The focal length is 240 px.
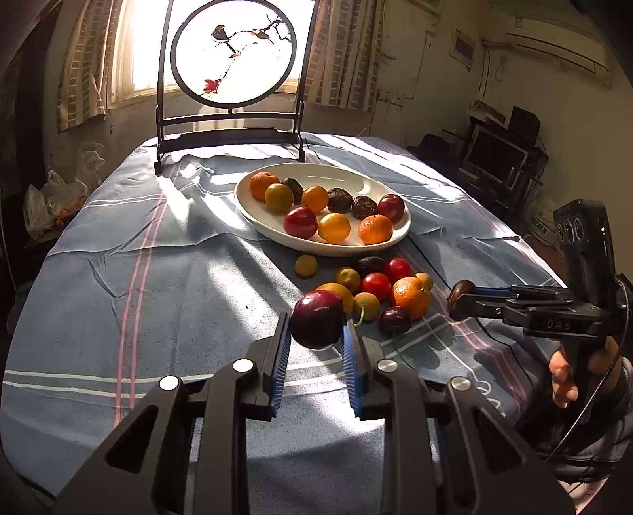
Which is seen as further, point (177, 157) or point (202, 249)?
point (177, 157)

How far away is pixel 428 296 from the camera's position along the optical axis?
0.728 ft

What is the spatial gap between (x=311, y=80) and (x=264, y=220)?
1.038 m

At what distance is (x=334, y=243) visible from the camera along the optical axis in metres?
0.286

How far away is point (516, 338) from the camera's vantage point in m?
0.201

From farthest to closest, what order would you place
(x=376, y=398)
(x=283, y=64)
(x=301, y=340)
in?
(x=283, y=64) > (x=301, y=340) > (x=376, y=398)

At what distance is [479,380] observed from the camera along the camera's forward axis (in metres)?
0.163

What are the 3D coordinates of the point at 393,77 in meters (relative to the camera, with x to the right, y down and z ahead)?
(0.487, -1.113, 1.122)

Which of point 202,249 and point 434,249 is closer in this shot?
point 202,249

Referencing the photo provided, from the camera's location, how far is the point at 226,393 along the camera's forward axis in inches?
2.54

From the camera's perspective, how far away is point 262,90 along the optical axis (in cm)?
47.8

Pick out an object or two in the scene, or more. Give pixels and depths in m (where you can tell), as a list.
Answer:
- round painted screen (234, 52)
- monitor (495, 155): 1.190 m
- white oval plate (273, 230)
- blue striped tablecloth (139, 277): 0.214 m
- dark red plum (317, 324): 0.110 m

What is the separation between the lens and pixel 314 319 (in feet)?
0.362

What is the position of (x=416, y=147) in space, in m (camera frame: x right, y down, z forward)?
(0.648, -0.713, 1.323)

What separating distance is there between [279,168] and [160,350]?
0.348 meters

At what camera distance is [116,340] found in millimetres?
156

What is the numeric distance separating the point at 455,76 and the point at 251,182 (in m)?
1.804

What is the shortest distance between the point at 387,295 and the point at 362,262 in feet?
0.140
